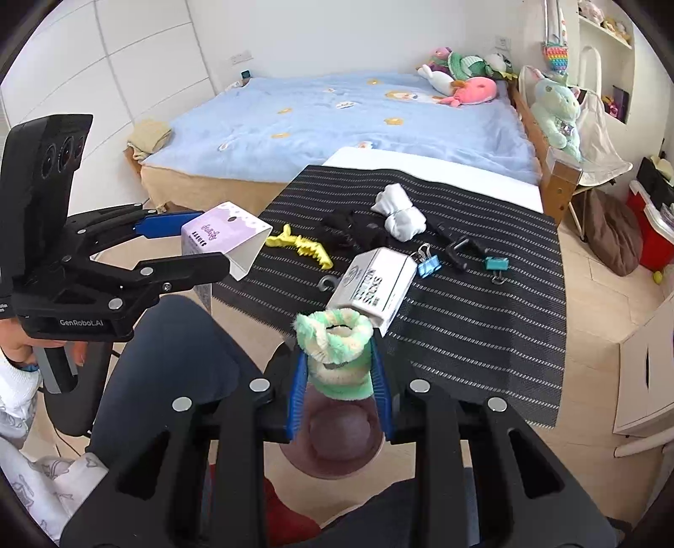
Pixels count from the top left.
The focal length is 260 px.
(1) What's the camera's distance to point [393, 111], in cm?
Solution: approx. 80.6 centimeters
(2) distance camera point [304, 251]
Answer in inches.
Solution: approx. 11.9 inches
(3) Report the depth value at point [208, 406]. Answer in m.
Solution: approx. 0.068 meters
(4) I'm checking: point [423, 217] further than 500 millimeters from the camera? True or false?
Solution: false
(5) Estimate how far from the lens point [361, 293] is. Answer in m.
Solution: approx. 0.208 meters
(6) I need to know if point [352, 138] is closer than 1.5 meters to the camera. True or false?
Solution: true
